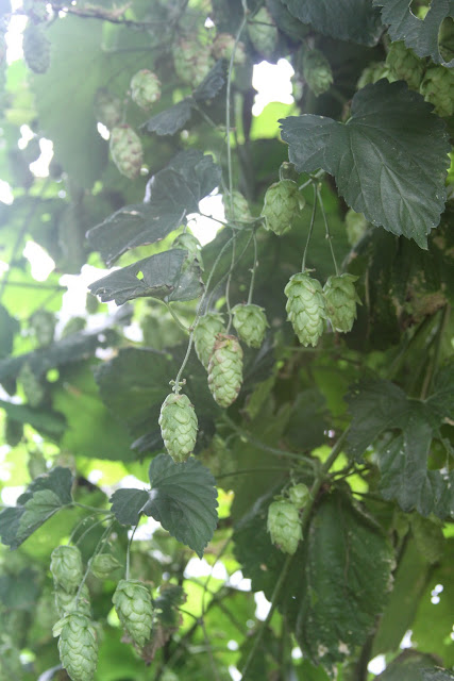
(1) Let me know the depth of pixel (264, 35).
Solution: 66.4 centimetres
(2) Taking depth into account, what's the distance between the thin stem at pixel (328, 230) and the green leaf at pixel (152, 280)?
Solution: 11.0 centimetres
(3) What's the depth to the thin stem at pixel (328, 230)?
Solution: 57.9 centimetres
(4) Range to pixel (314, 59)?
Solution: 64.1 centimetres
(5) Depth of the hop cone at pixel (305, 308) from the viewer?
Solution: 53.0 centimetres
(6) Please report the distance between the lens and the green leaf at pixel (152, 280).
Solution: 52.0 centimetres
